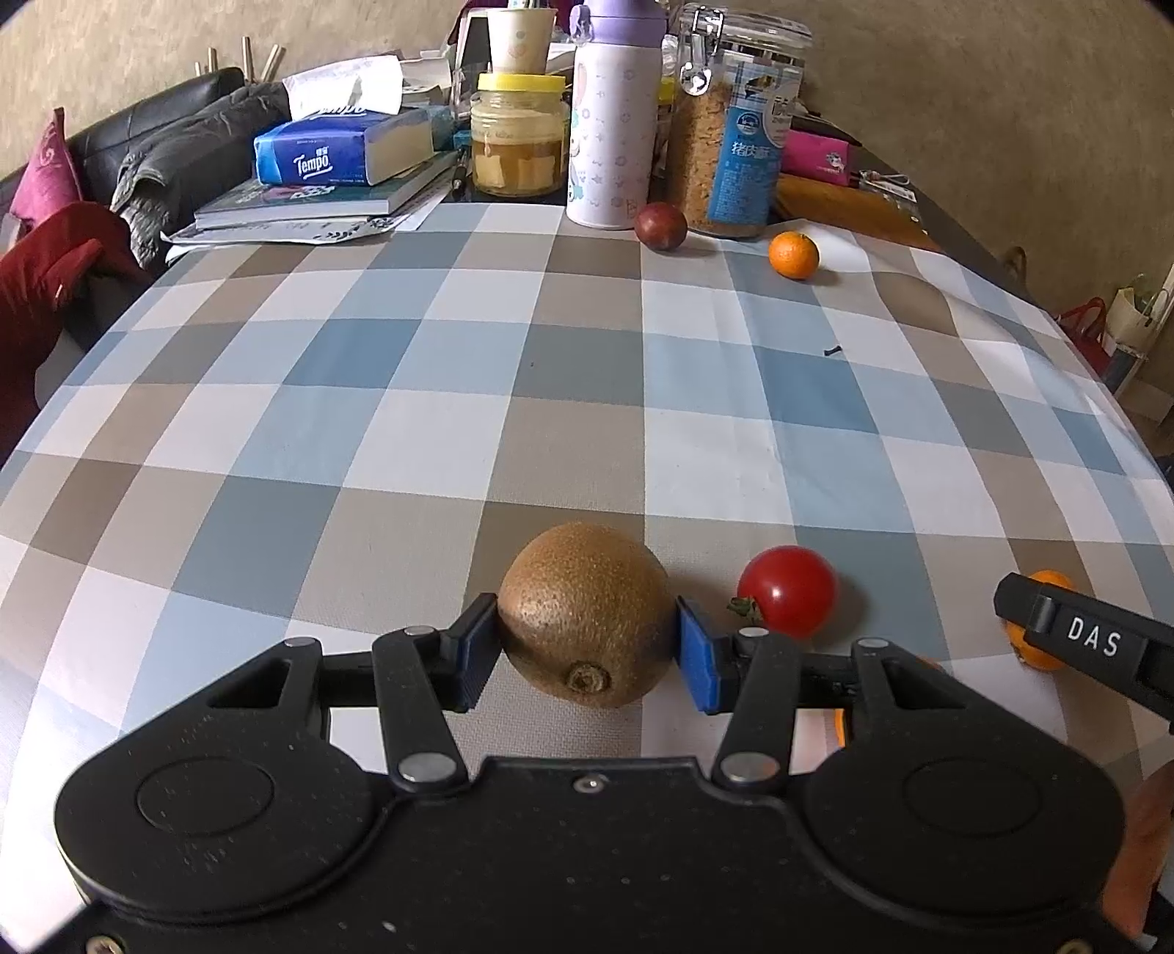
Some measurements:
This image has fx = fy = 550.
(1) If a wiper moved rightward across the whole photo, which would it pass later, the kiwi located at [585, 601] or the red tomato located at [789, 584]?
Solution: the red tomato
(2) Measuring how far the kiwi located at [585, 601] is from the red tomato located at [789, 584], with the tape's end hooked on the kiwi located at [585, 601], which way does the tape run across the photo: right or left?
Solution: right
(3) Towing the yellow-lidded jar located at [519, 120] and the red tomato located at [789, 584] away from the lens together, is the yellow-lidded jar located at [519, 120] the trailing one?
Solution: no
